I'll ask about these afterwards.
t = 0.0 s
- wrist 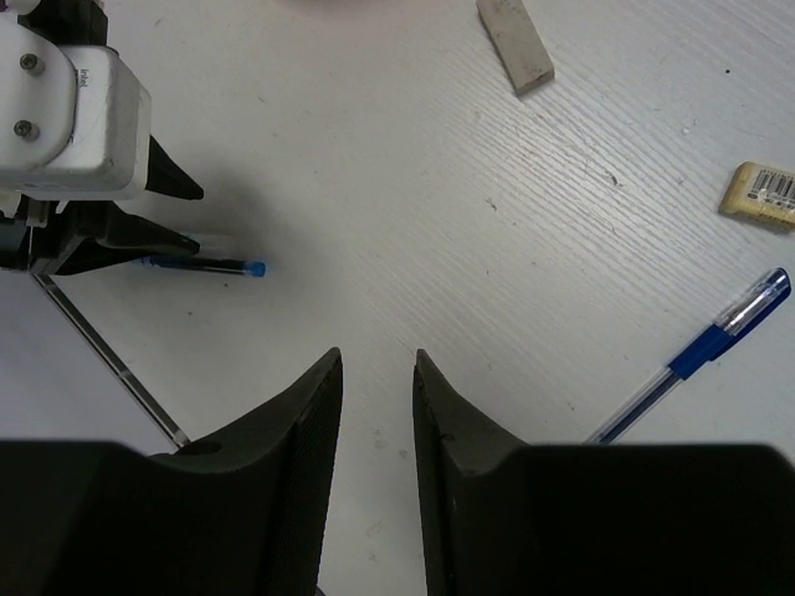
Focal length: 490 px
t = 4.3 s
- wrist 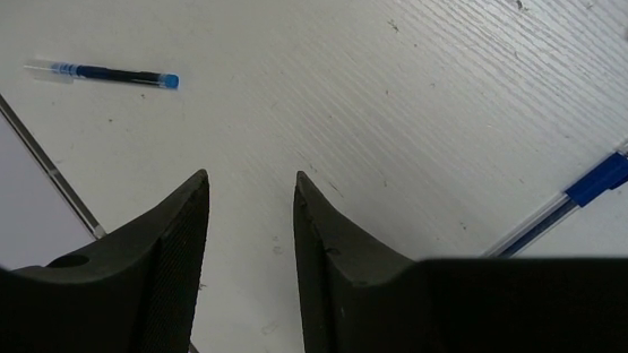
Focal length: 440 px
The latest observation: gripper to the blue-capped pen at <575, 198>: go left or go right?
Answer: right
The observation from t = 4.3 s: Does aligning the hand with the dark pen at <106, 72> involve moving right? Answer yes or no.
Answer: no
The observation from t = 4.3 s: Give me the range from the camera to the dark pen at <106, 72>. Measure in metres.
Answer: 0.326 m
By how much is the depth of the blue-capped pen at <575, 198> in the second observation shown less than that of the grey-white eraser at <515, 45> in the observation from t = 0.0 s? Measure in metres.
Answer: 0.036 m
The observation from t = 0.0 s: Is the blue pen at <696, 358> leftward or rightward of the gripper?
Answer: right
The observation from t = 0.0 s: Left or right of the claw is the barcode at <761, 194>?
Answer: right
